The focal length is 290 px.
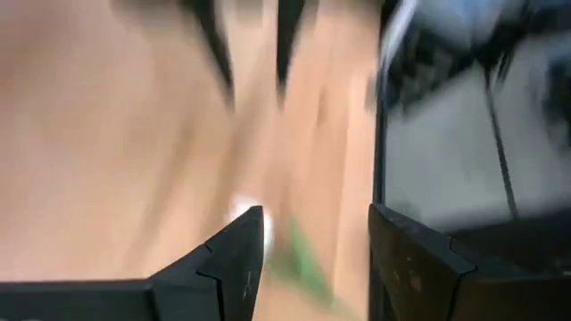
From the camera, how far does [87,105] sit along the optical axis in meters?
0.295

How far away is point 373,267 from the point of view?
32.2 cm

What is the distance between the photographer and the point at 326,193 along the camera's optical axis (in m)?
0.354

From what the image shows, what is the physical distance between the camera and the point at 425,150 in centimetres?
47.5

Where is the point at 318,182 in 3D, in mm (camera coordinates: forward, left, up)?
(358, -38, -23)

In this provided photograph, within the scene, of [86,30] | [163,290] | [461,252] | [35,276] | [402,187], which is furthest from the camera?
[402,187]

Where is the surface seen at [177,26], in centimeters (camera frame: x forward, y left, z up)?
(39.1, 15.0, 18.7)

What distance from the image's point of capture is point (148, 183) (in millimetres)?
279

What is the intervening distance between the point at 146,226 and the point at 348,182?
0.786 feet

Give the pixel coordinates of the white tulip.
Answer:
[241, 209]

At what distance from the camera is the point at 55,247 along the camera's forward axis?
22.7 cm

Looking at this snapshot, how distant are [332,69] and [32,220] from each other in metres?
0.425

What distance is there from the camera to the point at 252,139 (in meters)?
0.350

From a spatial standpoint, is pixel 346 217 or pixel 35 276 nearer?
pixel 35 276

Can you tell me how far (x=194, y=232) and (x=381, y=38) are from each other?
534mm

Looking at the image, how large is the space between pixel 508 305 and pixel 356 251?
30.0cm

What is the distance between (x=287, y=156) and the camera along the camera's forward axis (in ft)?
1.177
